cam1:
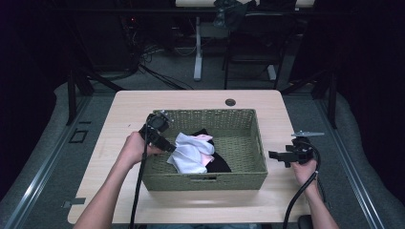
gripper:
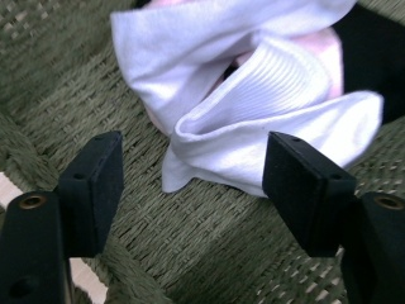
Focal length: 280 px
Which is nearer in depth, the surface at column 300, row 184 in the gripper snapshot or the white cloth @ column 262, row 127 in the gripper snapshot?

The surface at column 300, row 184 in the gripper snapshot

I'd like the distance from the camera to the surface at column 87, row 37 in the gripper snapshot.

About 20.3 cm

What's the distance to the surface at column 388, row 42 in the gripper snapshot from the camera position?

About 23.1 cm

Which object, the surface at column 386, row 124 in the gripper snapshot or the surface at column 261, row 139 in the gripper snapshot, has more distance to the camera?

The surface at column 386, row 124 in the gripper snapshot

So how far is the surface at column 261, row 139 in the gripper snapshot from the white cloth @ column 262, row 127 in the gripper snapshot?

About 0.9 cm

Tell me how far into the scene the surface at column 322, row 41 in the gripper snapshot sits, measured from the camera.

About 19.7 cm

